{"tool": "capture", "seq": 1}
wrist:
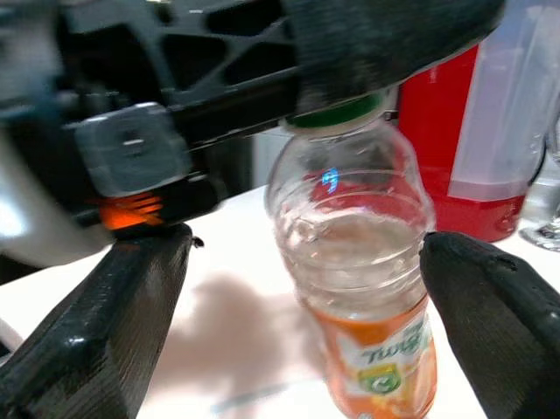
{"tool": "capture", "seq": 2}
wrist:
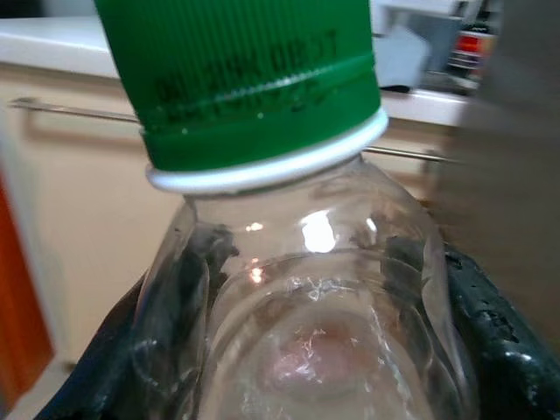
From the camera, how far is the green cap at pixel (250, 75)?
Roughly 0.090 m.

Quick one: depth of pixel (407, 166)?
Roughly 0.549 m.

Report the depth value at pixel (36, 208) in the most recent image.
Roughly 0.605 m.

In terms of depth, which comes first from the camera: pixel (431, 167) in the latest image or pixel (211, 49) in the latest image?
Pixel (211, 49) in the latest image.

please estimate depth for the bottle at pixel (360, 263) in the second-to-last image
Roughly 0.127 m.

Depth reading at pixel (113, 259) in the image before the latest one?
Roughly 0.071 m.

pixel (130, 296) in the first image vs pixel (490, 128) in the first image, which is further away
Pixel (490, 128) in the first image.

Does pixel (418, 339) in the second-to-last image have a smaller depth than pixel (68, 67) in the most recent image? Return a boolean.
True

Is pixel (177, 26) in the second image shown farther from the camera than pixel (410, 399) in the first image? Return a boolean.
False

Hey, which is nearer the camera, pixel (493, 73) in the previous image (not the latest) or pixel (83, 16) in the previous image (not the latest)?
Pixel (83, 16) in the previous image (not the latest).

